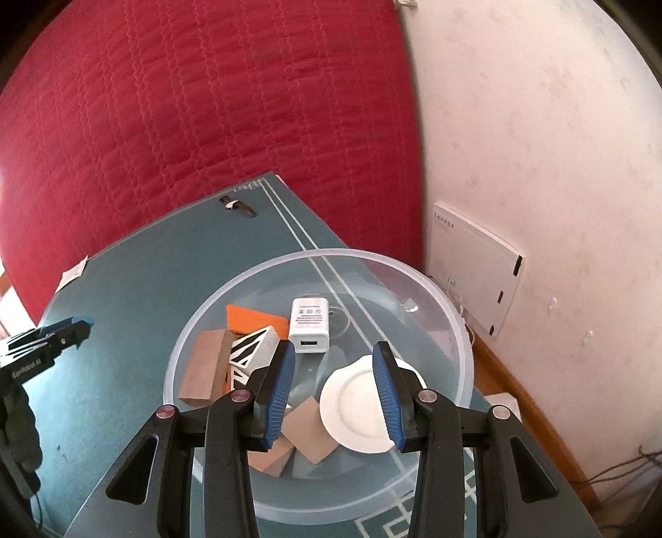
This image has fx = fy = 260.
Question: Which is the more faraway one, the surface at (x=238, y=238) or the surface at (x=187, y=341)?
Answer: The farther one is the surface at (x=238, y=238).

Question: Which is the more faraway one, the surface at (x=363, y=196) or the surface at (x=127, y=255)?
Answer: The farther one is the surface at (x=363, y=196).

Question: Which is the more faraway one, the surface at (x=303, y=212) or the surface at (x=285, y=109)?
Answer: The farther one is the surface at (x=285, y=109).

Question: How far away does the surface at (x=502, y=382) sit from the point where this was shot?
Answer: Estimated at 73.3 cm.

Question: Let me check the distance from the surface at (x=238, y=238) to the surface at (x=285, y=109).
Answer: About 43.9 cm, straight-line.

